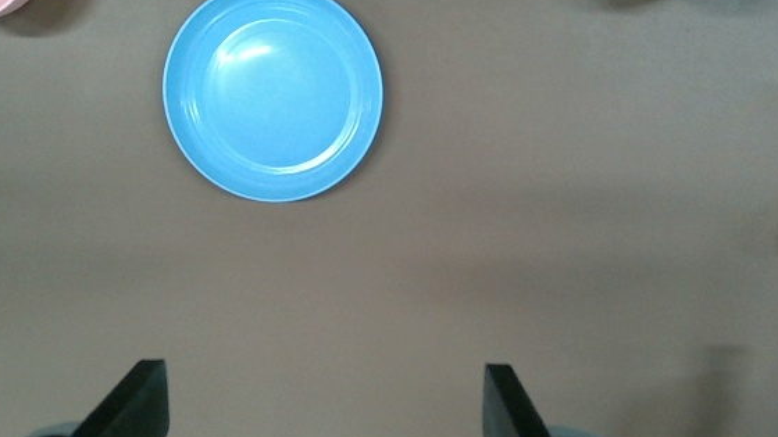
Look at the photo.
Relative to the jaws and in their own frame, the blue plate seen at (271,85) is 7.4 cm left, 10.9 cm up and 35.3 cm forward.
